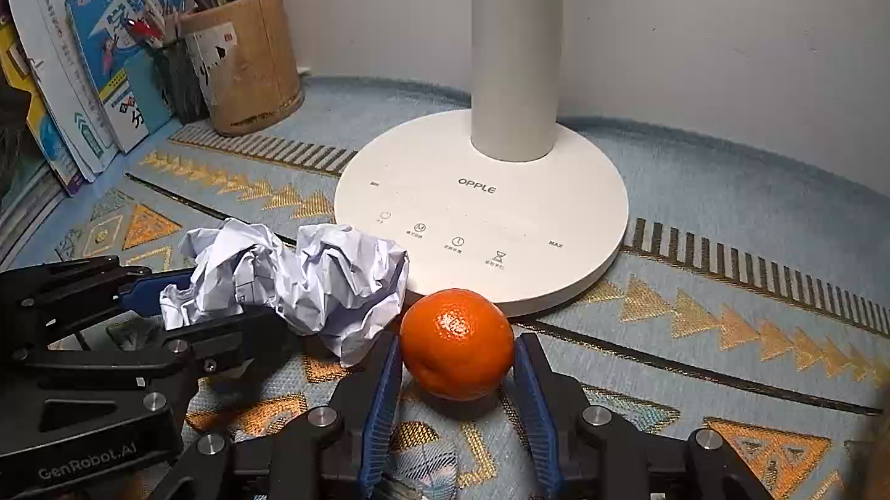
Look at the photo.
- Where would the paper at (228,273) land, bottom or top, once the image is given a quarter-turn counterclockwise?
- bottom
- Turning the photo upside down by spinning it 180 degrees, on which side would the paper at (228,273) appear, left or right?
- right
